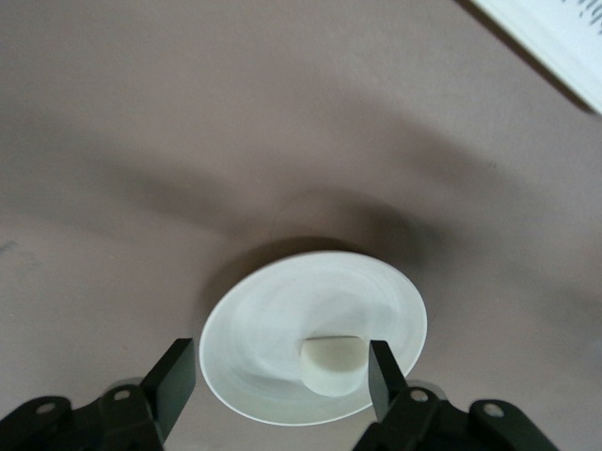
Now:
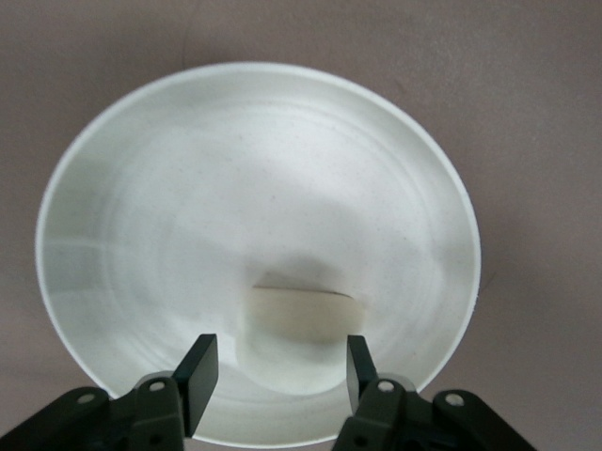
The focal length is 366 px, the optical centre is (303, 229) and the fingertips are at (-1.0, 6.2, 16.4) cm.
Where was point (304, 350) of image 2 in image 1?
[335, 369]
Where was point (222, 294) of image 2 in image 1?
[288, 344]
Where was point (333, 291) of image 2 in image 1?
[349, 336]
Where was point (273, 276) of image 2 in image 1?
[316, 333]
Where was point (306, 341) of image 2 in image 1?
[335, 364]
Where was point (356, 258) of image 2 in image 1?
[361, 319]
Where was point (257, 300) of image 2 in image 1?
[308, 345]
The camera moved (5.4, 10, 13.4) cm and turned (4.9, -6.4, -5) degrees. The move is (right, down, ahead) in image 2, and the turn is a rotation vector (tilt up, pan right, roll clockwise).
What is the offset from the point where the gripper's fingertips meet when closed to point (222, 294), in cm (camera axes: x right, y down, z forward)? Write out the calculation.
Same point in image 1: (288, 344)
Lens distortion: small
With the camera's turn undone = (288, 344) rotated by (-4.9, 6.4, 5) degrees = (317, 379)
Disparity in x = 317 − 222 = 95 px
Pixels from centre = 317 − 303 = 14 px
Depth = (focal length × move right − pixels from centre × move ahead) ÷ disparity = (366 × 5.4 − 14 × 13.4) ÷ 95 = (1976.4 − 187.6) ÷ 95 = 1788.8 ÷ 95 = 18.8 cm
Right of the camera = (x − centre x) × depth ÷ focal length = (222 − 303) × 18.8 ÷ 366 = -4.2 cm
Down from the camera = (y − centre y) × depth ÷ focal length = (294 − 229) × 18.8 ÷ 366 = 3.3 cm
Offset = (right, down, depth) − fingertips = (-4.2, 3.3, 18.8) − (-1.0, 6.2, 16.4) = (-3.2, -2.9, 2.4) cm
Between the fingers? no
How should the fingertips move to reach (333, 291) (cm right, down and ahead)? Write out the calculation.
Same point in image 1: (349, 336)
Lens distortion: small
With the camera's turn undone = (349, 336) rotated by (-4.9, 6.4, 5) degrees = (382, 379)
Disparity in y = 379 − 291 = 88 px
Pixels from centre = 379 − 229 = 150 px
Depth = (focal length × move down − pixels from centre × move ahead) ÷ disparity = (366 × 10 − 150 × 13.4) ÷ 88 = (3660 − 2010) ÷ 88 = 1650 ÷ 88 = 18.8 cm
Right of the camera = (x − centre x) × depth ÷ focal length = (333 − 303) × 18.8 ÷ 366 = 1.5 cm
Down from the camera = (y − centre y) × depth ÷ focal length = (291 − 229) × 18.8 ÷ 366 = 3.2 cm
Offset = (right, down, depth) − fingertips = (1.5, 3.2, 18.8) − (-1.0, 6.2, 16.4) = (2.5, -3.0, 2.4) cm
Between the fingers? no
